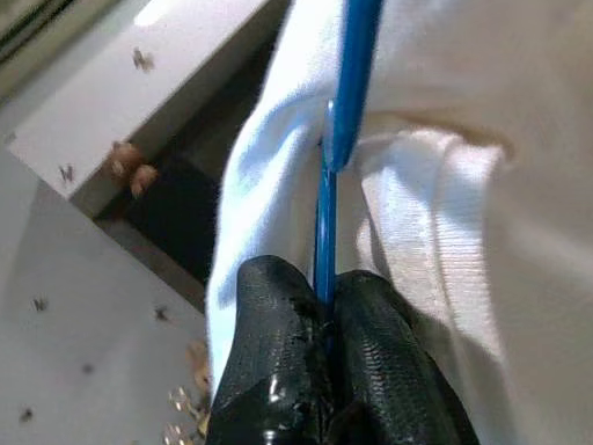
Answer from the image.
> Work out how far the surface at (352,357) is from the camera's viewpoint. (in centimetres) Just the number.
6.8
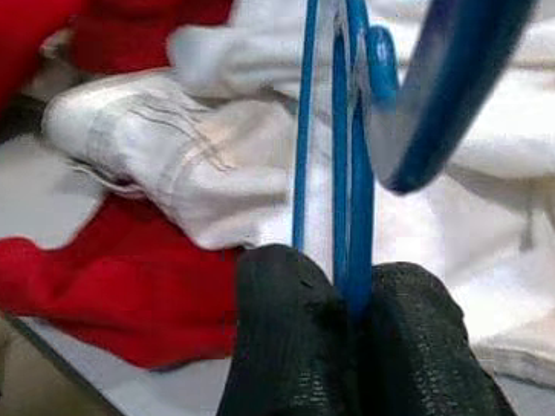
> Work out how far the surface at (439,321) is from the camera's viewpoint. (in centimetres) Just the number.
7.4
